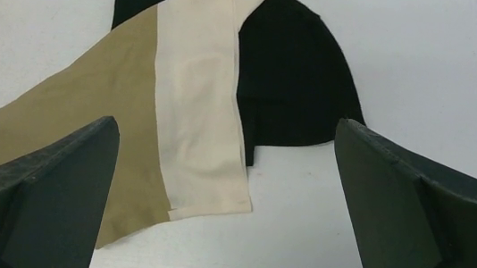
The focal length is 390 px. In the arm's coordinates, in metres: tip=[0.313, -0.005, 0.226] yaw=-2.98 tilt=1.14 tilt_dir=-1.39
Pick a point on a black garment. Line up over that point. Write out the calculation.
Black garment: pixel (296, 88)
Going straight down, the gripper lands at: (236, 161)
Gap right in the image ≈ 0.054 m
Gap up in the image ≈ 0.063 m
Image right, in the arm's axes = (cos(yaw), sin(yaw)) = (cos(-2.98), sin(-2.98)) = (-0.987, -0.161)
Image up, in the arm's axes = (-sin(yaw), cos(yaw)) = (0.161, -0.987)
Move = gap right × image right + gap up × image up = 0.054 × (-0.987, -0.161) + 0.063 × (0.161, -0.987) = (-0.043, -0.071) m
Goal = tip + move = (0.313, -0.005) + (-0.043, -0.071) = (0.270, -0.076) m
Length of the move = √((-0.043)² + (-0.071)²) = 0.083 m
Lined up to begin with (within 0.02 m)? 0.083 ≥ 0.02, so no
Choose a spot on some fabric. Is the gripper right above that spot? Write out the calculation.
Fabric: pixel (154, 77)
Going straight down, the gripper lands at: (236, 161)
Gap right in the image ≈ -0.074 m
Gap up in the image ≈ 0.074 m
Image right, in the arm's axes = (cos(yaw), sin(yaw)) = (cos(-2.98), sin(-2.98)) = (-0.987, -0.161)
Image up, in the arm's axes = (-sin(yaw), cos(yaw)) = (0.161, -0.987)
Move = gap right × image right + gap up × image up = -0.074 × (-0.987, -0.161) + 0.074 × (0.161, -0.987) = (0.085, -0.061) m
Goal = tip + move = (0.313, -0.005) + (0.085, -0.061) = (0.398, -0.066) m
Length of the move = √(0.085² + (-0.061)²) = 0.105 m
Lined up (within 0.02 m)? 0.105 ≥ 0.02, so no
